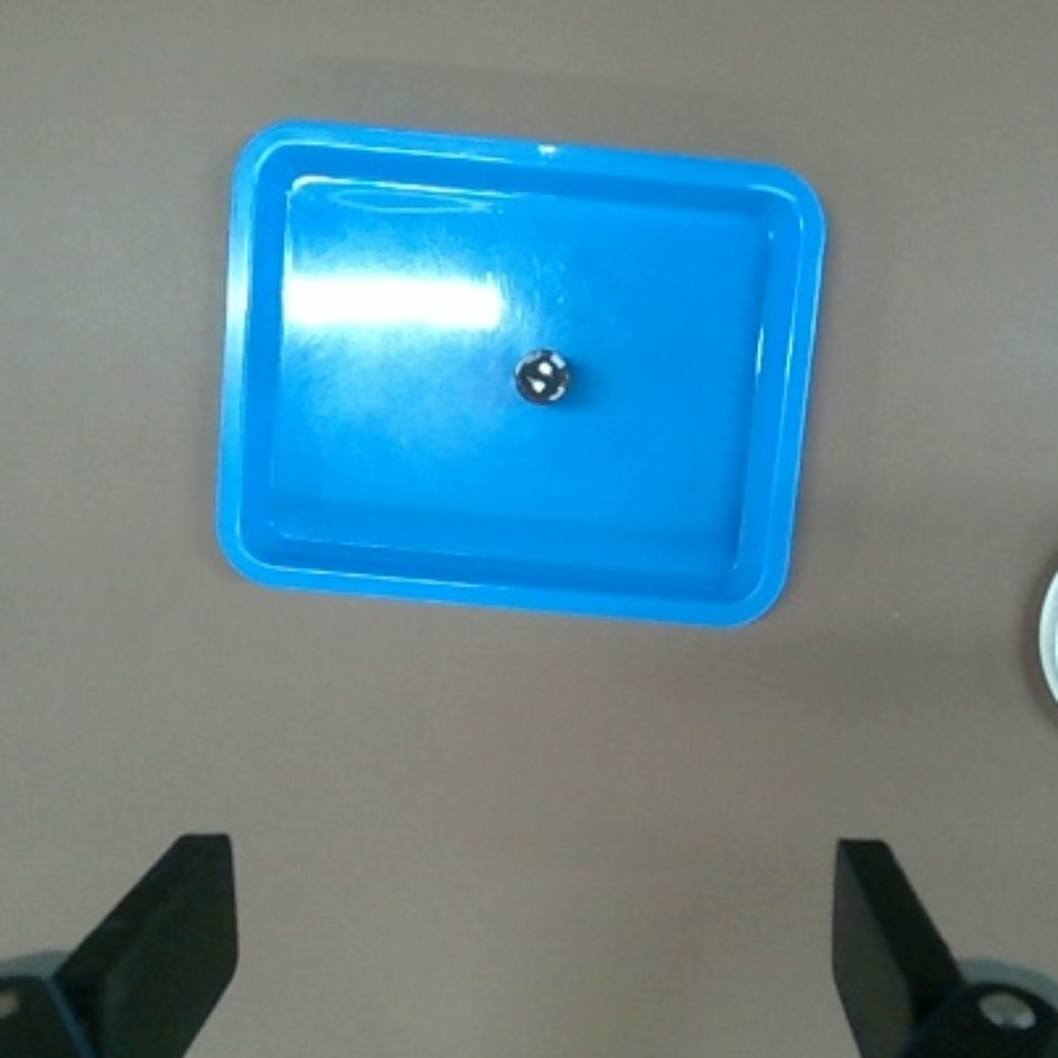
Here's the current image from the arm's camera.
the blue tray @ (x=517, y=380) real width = 33.4cm.
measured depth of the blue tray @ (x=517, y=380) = 56.9cm.
